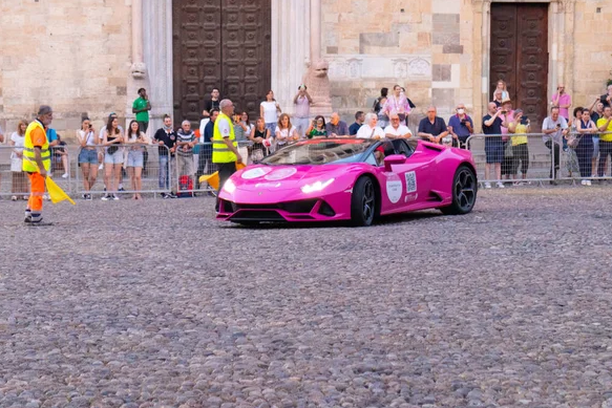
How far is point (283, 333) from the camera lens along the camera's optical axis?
320 inches

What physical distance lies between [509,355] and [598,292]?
2.71 m

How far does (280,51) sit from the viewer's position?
2958 centimetres

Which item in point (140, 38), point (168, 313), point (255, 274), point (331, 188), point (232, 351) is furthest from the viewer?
point (140, 38)

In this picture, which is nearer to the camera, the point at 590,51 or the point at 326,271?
the point at 326,271

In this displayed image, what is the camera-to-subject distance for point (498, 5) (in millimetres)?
30414

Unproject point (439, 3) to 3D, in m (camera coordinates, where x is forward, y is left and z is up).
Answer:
(29.71, -3.05, 4.59)

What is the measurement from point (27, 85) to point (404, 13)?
28.3ft

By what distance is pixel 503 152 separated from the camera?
79.7 ft

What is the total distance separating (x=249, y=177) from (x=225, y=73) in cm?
1384

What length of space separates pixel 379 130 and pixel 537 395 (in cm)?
1755

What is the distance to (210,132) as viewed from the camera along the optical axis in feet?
78.3

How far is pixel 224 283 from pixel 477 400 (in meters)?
4.59

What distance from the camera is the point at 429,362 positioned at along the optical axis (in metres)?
7.16

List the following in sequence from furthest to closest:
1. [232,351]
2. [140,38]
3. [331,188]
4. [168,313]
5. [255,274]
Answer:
[140,38], [331,188], [255,274], [168,313], [232,351]

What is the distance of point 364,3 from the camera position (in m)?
29.5

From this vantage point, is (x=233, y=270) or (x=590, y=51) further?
(x=590, y=51)

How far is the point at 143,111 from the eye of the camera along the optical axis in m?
27.2

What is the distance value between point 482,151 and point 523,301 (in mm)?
15040

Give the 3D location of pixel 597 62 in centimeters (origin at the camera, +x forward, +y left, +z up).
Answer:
(3043, -684, 332)

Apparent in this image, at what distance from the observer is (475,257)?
40.5 feet

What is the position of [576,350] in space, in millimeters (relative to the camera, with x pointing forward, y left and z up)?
(7470, -1558, -845)

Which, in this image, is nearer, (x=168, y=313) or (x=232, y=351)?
(x=232, y=351)
